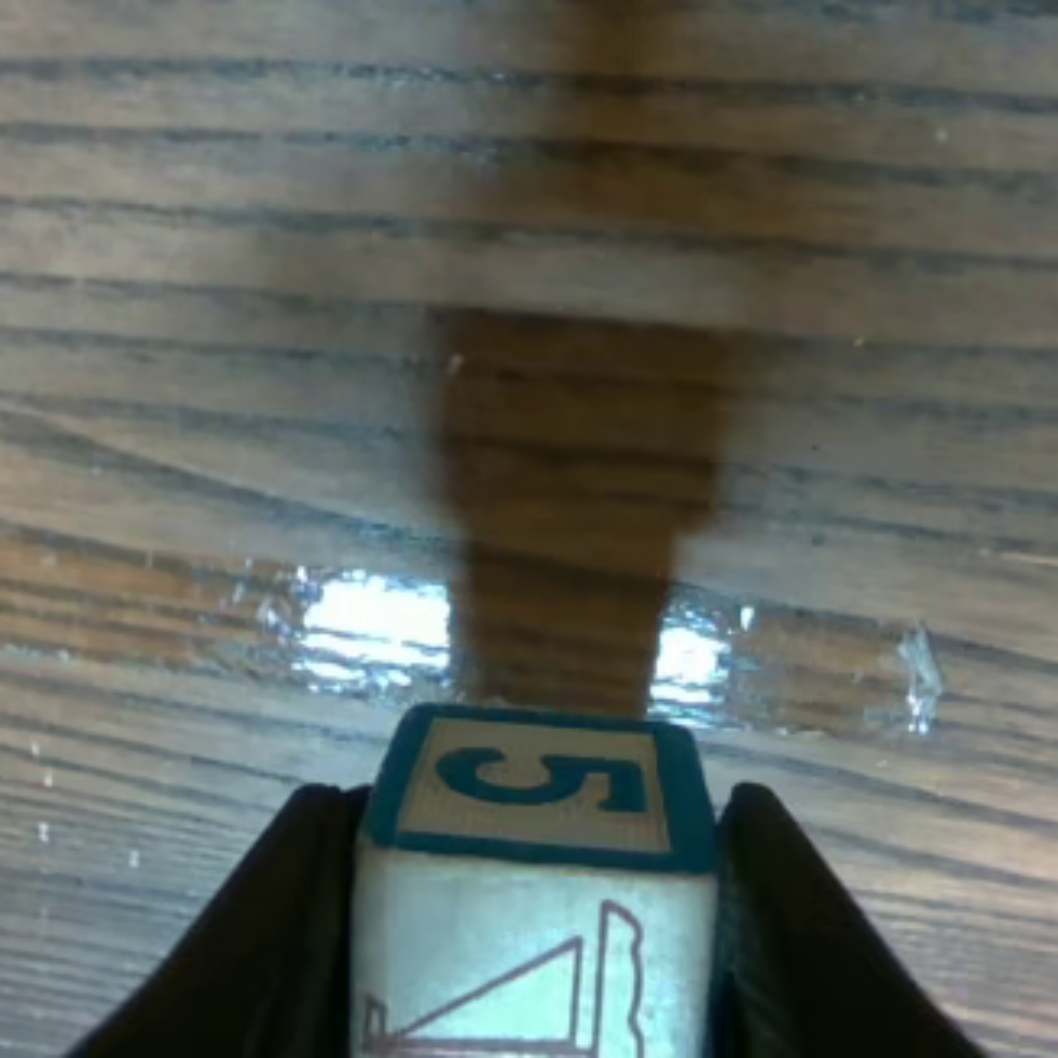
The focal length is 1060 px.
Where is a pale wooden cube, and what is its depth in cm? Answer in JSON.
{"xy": [535, 897], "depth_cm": 7.7}
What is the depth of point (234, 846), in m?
0.143
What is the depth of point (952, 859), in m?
0.133
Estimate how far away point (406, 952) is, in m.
0.078
